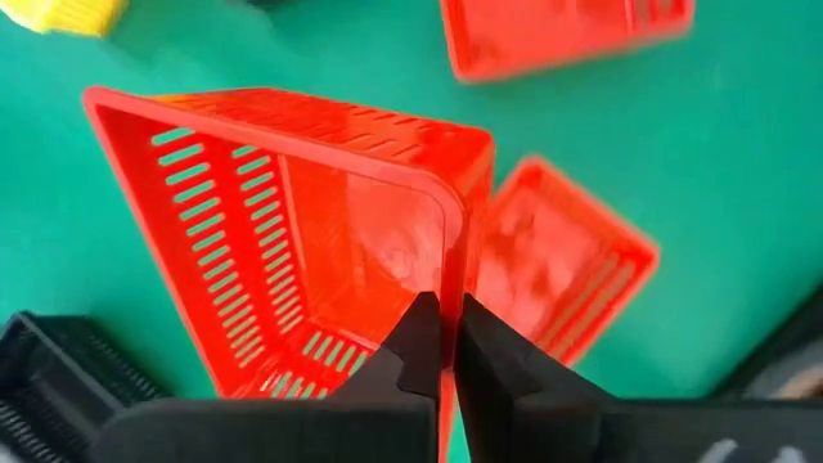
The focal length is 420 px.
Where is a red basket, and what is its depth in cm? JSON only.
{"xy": [512, 37], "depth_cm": 33.1}
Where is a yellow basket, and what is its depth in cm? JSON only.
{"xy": [86, 21], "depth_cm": 36.7}
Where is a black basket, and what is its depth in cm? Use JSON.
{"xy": [46, 373], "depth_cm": 40.4}
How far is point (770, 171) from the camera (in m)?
0.321
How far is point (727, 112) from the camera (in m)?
0.323
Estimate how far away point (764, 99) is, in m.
0.319
